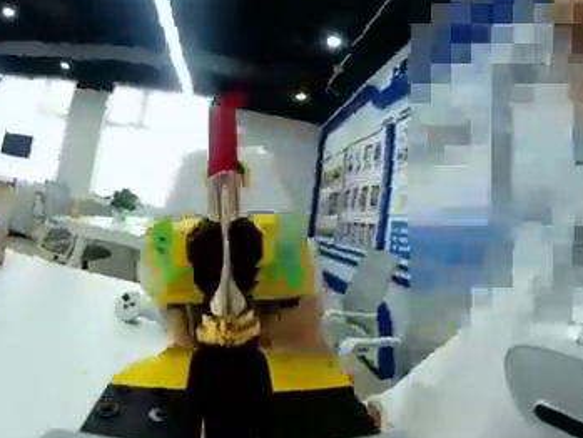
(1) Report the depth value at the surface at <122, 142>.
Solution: 4.65 m
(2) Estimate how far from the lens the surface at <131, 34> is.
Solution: 3.45 m
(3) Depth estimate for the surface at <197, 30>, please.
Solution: 3.37 m
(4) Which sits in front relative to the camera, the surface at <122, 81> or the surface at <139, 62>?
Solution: The surface at <139, 62>
